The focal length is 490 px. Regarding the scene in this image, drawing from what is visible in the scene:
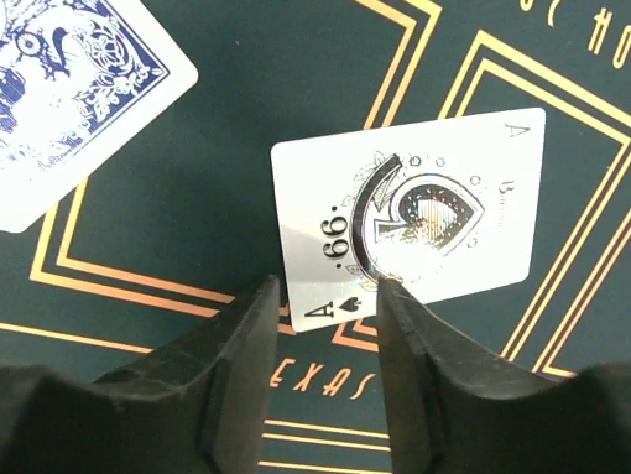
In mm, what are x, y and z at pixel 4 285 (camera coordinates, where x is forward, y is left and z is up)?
(131, 82, -13)

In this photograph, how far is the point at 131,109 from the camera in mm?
121

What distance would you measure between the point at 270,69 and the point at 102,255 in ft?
0.221

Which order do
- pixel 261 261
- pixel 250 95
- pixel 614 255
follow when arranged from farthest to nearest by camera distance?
pixel 614 255 > pixel 261 261 > pixel 250 95

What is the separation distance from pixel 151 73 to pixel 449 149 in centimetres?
8.6

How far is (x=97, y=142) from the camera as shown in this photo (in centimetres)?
12.2

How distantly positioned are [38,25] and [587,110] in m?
0.156

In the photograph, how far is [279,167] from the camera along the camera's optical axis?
0.447 ft

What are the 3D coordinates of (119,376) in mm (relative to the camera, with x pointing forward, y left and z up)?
(75, 29, -21)

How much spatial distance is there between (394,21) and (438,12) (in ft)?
0.043

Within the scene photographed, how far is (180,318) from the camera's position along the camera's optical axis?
5.84 inches

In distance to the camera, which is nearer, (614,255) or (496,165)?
(496,165)

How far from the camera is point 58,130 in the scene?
119 mm

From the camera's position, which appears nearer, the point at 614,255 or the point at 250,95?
the point at 250,95

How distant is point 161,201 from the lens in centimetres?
13.2

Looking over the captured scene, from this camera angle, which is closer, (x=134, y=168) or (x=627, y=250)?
(x=134, y=168)

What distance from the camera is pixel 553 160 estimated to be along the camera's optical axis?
0.516 feet

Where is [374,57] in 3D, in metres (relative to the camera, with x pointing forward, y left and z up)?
(0.130, -0.016, 0.049)

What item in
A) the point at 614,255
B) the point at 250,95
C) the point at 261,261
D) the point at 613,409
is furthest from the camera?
the point at 614,255

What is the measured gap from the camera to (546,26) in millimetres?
138

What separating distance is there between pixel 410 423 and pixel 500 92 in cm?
10.3

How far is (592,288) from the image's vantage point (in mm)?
186

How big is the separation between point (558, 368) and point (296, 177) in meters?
0.144
